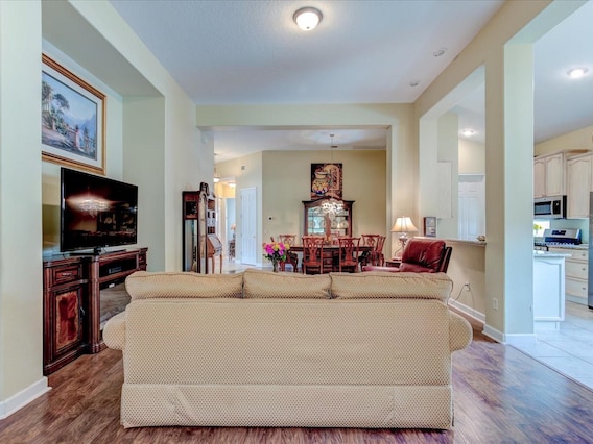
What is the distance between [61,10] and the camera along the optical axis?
2452mm

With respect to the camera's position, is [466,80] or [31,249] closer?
[31,249]

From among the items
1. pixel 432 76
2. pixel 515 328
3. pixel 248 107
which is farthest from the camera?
pixel 248 107

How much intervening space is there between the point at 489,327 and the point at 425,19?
3.23 metres

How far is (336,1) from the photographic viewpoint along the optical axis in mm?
2854

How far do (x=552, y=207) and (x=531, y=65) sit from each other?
3395 millimetres

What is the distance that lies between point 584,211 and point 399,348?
5065 mm

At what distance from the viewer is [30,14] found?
2.10 meters

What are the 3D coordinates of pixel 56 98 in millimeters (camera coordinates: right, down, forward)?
(-2330, -1203, 2995)

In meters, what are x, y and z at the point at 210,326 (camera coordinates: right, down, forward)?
(-0.48, 0.59, 1.72)

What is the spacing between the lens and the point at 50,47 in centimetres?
290

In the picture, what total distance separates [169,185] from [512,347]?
4.35 metres

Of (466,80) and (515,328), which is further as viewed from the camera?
(466,80)

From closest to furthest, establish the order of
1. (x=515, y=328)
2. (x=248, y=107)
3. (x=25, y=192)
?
(x=25, y=192) < (x=515, y=328) < (x=248, y=107)

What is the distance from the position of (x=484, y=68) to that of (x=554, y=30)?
74 centimetres

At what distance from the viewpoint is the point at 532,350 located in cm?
281

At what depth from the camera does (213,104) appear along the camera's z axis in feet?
17.5

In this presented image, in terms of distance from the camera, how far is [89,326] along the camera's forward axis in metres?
2.81

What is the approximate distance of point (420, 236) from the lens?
513 centimetres

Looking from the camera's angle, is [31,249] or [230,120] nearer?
[31,249]

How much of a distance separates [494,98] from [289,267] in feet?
18.3

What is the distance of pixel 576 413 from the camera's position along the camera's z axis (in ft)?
6.16

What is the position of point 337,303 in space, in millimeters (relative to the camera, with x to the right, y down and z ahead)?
(234, 464, 1737)
